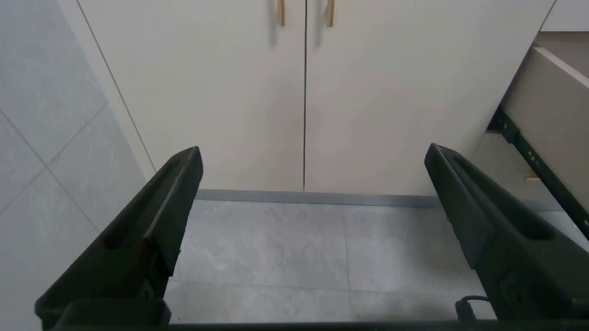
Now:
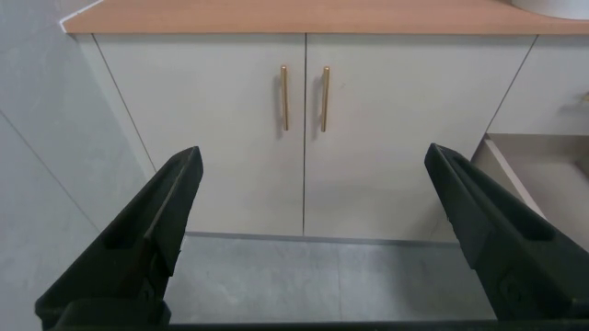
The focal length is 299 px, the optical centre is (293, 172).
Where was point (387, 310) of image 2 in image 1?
[404, 276]
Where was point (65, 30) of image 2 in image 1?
out of view
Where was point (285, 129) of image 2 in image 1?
[282, 27]
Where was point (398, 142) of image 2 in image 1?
[422, 51]
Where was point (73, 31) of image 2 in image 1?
out of view
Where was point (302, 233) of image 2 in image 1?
[302, 189]
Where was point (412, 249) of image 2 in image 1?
[430, 210]
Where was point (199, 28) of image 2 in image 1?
out of view
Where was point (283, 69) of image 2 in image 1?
out of view
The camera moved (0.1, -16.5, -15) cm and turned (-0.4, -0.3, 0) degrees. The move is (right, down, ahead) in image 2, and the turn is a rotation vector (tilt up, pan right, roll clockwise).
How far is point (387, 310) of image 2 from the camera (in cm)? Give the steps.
Same point in image 1: (404, 276)
Lens distortion: small
Without the rotation = (404, 276) rotated by (0.4, 0.3, 0) degrees = (406, 274)
Shift in y = 274 − 310 = -36 px
Pixels from centre = 274 − 172 = 102 px
Depth = (focal length × move down − pixels from centre × move ahead) ÷ shift = (299 × (-16.5) − 102 × (-15)) ÷ (-36) = (-4933.5 − (-1530)) ÷ (-36) = -3403.5 ÷ (-36) = 94.5 cm
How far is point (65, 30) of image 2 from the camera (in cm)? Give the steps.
Same point in image 1: out of view, so can't triangulate
Estimated depth ≈ 54.4 cm
